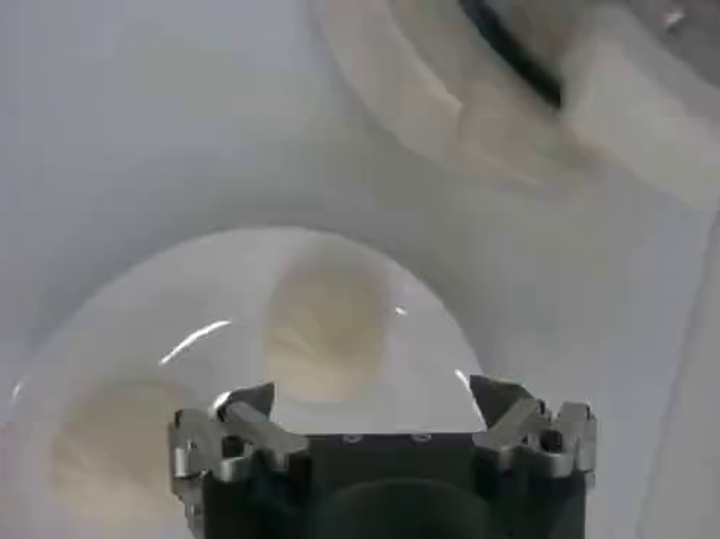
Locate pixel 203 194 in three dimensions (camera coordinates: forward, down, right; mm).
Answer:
(303, -48, -100)

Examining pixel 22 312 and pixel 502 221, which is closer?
pixel 22 312

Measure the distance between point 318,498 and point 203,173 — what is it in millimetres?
241

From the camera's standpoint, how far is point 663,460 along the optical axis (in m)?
0.447

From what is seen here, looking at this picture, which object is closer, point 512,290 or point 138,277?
point 138,277

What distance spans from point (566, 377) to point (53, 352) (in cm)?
38.0

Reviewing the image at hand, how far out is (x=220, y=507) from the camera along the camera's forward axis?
114mm

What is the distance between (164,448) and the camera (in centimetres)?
29.1

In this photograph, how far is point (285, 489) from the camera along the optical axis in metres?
0.119

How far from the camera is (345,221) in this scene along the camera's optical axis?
1.102 feet

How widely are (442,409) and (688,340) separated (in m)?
0.277

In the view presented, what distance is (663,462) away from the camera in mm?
447

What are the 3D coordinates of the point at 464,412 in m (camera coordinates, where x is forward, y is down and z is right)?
(0.357, 0.107, 0.078)

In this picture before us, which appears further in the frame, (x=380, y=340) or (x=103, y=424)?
(x=380, y=340)

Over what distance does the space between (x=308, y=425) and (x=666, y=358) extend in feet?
1.143

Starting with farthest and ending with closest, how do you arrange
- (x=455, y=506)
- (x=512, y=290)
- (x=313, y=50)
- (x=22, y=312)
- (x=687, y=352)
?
(x=687, y=352) > (x=512, y=290) > (x=313, y=50) > (x=22, y=312) > (x=455, y=506)

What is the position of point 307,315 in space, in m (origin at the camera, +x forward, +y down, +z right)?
(0.318, 0.031, -0.035)

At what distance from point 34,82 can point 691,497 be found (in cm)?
61.4

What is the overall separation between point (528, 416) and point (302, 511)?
0.234ft

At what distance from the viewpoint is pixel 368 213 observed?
34.2 centimetres

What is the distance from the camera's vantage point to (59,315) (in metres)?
0.274

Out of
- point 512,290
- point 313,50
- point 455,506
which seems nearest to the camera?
point 455,506

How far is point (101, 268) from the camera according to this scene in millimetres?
282
